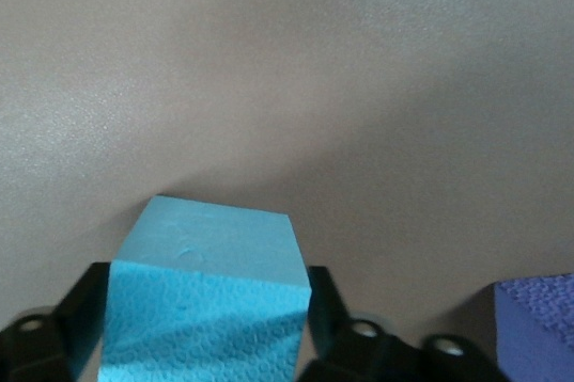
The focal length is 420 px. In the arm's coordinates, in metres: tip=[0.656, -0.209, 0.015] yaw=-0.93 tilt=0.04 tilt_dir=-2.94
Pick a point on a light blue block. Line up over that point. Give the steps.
Light blue block: pixel (208, 287)
Where the gripper would land: (209, 293)
Gap right in the picture ~ 0.004 m
Gap up in the picture ~ 0.023 m
Picture right, in the arm's axes = (cos(yaw), sin(yaw)) = (cos(-0.93), sin(-0.93)) = (0.598, -0.802)
Picture up, in the arm's axes = (-sin(yaw), cos(yaw)) = (0.802, 0.598)
Move = gap right * picture right + gap up * picture up = 0.004 * (0.598, -0.802) + 0.023 * (0.802, 0.598) = (0.021, 0.011) m
Target = tip + move = (0.656, -0.209) + (0.021, 0.011) = (0.677, -0.198) m
Distance to move = sqrt(0.021**2 + 0.011**2) = 0.024 m
Lined up before moving (within 0.02 m)? 0.024 >= 0.02, so no
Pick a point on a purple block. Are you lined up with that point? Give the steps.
Purple block: pixel (534, 307)
Where the gripper would land: (209, 293)
Gap right in the picture ~ 0.131 m
Gap up in the picture ~ -0.010 m
Picture right, in the arm's axes = (cos(yaw), sin(yaw)) = (cos(-0.93), sin(-0.93)) = (0.598, -0.802)
Picture up, in the arm's axes = (-sin(yaw), cos(yaw)) = (0.802, 0.598)
Move = gap right * picture right + gap up * picture up = 0.131 * (0.598, -0.802) + (-0.010) * (0.802, 0.598) = (0.070, -0.111) m
Target = tip + move = (0.656, -0.209) + (0.070, -0.111) = (0.726, -0.320) m
Distance to move = sqrt(0.070**2 + (-0.111)**2) = 0.131 m
Lined up (within 0.02 m)? 0.131 >= 0.02, so no
